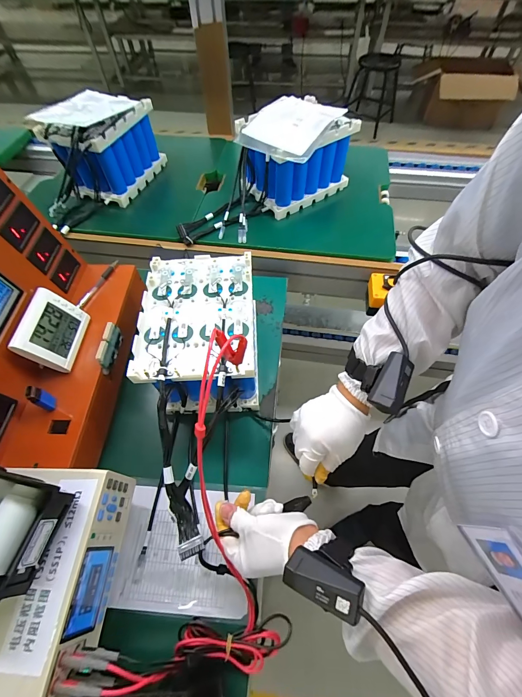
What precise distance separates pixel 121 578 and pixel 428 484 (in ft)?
1.596

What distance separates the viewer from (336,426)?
387 mm

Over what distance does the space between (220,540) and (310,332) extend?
0.772 meters

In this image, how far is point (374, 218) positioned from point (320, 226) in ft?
0.519

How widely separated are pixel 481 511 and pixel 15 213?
0.706m

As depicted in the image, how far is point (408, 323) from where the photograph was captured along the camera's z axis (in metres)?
0.368

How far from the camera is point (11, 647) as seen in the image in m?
0.306

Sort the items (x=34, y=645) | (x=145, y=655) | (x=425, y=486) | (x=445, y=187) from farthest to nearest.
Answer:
(x=445, y=187) → (x=425, y=486) → (x=145, y=655) → (x=34, y=645)

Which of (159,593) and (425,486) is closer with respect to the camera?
(159,593)

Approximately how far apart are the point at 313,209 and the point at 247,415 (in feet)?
1.908

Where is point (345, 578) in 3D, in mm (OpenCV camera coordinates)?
(77, 208, 276)

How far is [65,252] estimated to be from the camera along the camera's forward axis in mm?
579

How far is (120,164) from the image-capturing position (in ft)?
2.494

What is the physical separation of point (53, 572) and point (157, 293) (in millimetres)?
384

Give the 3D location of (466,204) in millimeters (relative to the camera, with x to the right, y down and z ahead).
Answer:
(199, -140, 294)

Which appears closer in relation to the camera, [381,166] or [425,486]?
[425,486]

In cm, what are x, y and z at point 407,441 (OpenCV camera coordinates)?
(27.3, 17.2, 56.5)

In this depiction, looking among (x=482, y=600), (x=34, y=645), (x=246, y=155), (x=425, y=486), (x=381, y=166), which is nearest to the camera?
(x=482, y=600)

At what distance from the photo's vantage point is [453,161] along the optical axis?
3.108 ft

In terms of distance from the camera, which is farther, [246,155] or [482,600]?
[246,155]

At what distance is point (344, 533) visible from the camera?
1084mm

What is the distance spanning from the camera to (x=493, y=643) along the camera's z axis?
0.768 feet

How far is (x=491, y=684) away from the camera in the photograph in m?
0.215
